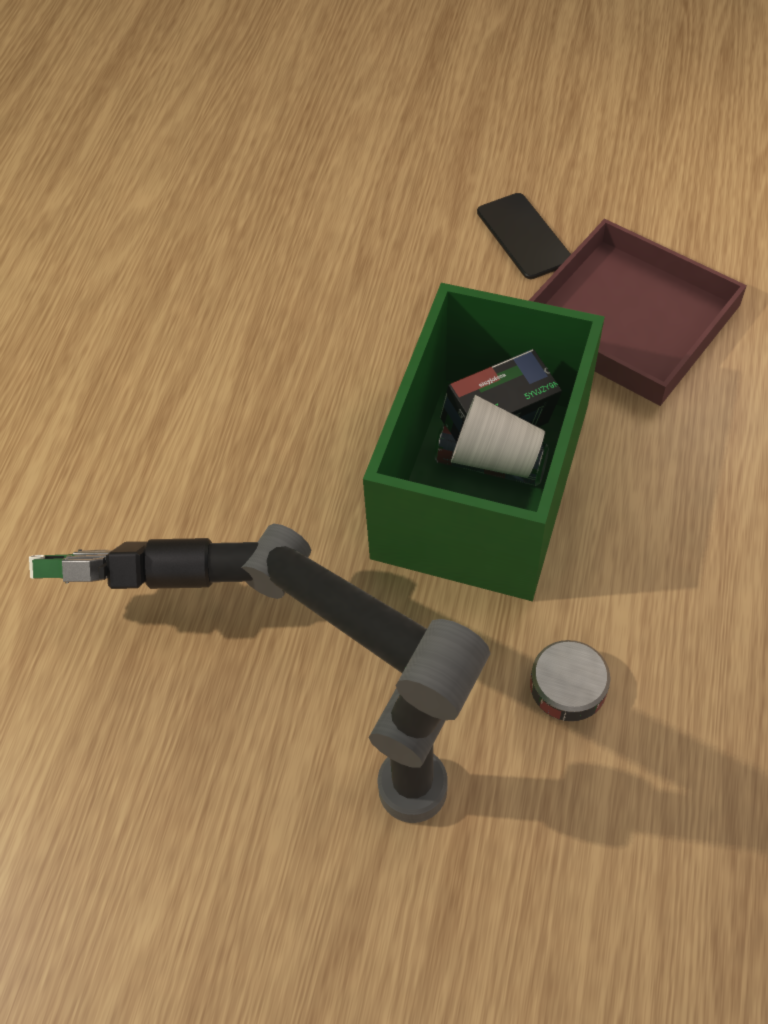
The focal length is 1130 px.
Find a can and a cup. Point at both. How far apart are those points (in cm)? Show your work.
Can: at (569, 680), depth ≈ 122.5 cm
Cup: at (497, 440), depth ≈ 123.6 cm
Offset in the image plane ≈ 27.2 cm
Depth offset = 123.6 − 122.5 = 1.1 cm
Distance = √(offset in the image plane² + depth offset²) = √(27.2² + 1.1²) = 27.2 cm
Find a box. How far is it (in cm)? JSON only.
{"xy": [505, 390], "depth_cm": 133.2}
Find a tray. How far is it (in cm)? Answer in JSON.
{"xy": [643, 306], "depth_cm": 155.7}
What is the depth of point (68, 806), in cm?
120.4
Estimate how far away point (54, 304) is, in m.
1.601
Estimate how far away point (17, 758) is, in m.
1.236
